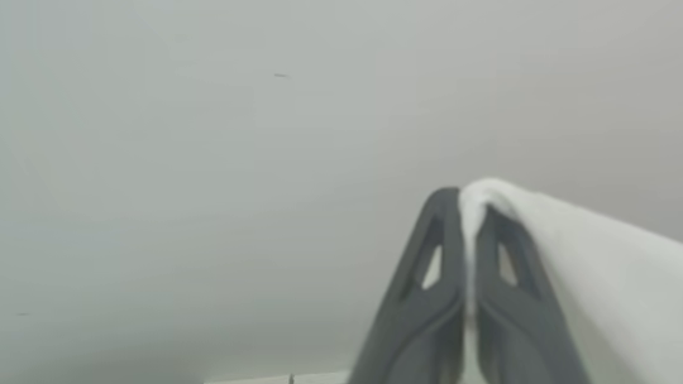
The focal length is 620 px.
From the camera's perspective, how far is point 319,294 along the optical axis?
2.024 ft

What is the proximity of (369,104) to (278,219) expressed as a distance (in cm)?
14.2

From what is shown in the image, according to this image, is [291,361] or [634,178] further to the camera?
[291,361]

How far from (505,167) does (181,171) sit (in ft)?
0.874

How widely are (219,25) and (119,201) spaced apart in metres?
0.194

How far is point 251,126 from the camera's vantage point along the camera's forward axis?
1.692 ft

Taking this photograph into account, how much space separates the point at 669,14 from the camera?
408 millimetres

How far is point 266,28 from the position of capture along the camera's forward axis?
0.464 m

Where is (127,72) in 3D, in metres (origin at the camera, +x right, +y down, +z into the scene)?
(-0.155, -0.090, 0.502)

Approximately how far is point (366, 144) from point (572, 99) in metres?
0.170

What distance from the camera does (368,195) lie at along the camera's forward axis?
54.0 cm

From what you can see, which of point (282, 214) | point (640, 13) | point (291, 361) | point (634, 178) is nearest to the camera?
point (640, 13)

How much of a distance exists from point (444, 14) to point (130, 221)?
1.082ft

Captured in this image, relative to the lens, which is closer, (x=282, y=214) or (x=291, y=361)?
(x=282, y=214)

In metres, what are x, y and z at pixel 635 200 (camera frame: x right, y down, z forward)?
(0.255, 0.008, 0.505)

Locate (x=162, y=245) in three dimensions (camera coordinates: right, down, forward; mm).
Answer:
(-154, 47, 602)

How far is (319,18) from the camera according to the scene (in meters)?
0.453

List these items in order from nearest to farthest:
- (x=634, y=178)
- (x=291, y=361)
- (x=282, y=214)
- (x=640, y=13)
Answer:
1. (x=640, y=13)
2. (x=634, y=178)
3. (x=282, y=214)
4. (x=291, y=361)

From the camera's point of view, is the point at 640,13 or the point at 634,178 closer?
the point at 640,13

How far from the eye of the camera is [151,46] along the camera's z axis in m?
0.487

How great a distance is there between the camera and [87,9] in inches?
18.74

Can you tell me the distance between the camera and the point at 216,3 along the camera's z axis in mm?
458

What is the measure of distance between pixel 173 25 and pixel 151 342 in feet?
1.116
